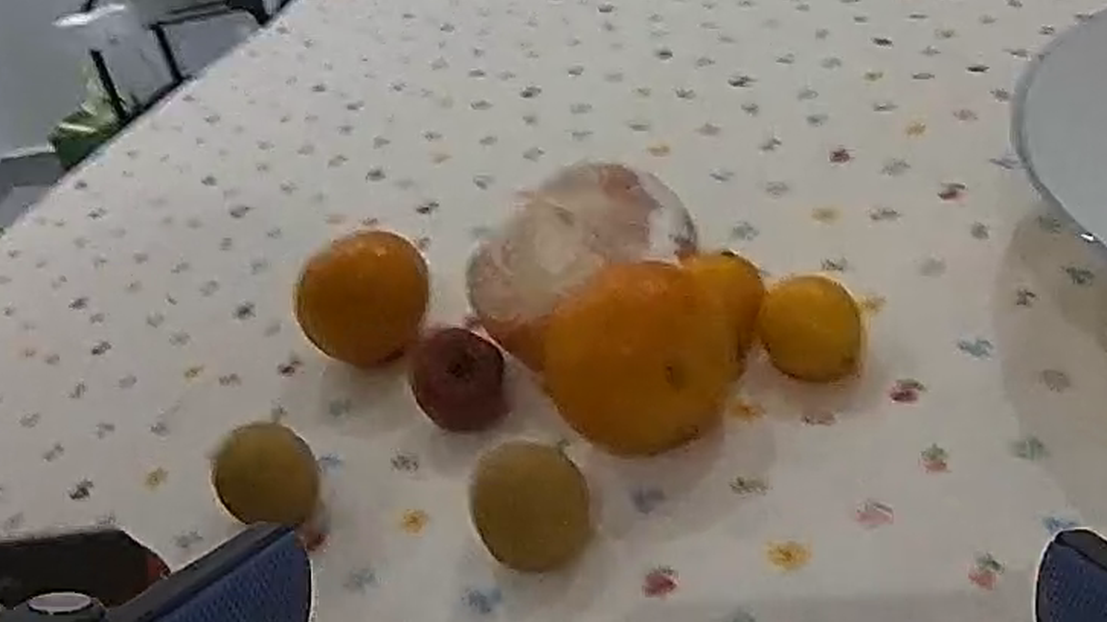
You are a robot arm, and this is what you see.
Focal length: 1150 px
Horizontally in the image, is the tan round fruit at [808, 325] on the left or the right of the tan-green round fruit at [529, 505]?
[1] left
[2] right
[2]
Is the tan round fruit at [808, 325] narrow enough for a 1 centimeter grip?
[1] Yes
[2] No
[2]
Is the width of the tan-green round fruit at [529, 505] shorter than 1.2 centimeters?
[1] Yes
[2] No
[2]
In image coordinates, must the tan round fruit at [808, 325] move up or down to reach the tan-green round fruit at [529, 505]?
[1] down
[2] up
[1]
